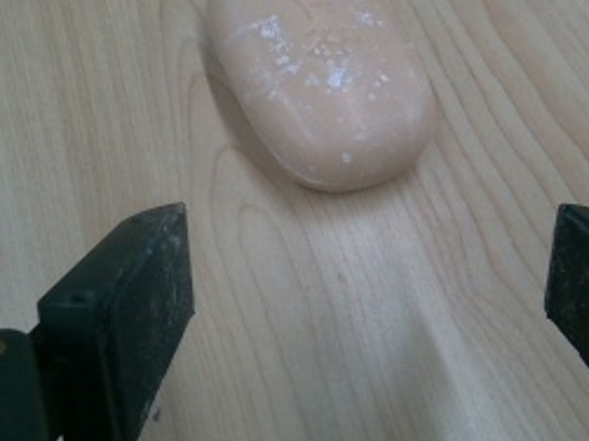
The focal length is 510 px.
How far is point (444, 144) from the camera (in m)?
0.169
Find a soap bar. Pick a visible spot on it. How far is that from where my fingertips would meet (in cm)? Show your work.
Where the fingertips would meet: pixel (370, 238), depth ≈ 11.2 cm
Soap bar: pixel (329, 83), depth ≈ 14.1 cm
Forward = object depth − fingertip depth = 14.1 − 11.2 = 2.9 cm
Right of the fingertips ≈ -0.9 cm
Down from the fingertips ≈ -4.1 cm
Distance = √(forward² + right² + down²) = √(2.9² + (-0.9)² + (-4.1)²) = 5.1 cm
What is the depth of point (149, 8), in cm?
18.0
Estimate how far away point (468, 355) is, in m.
0.140
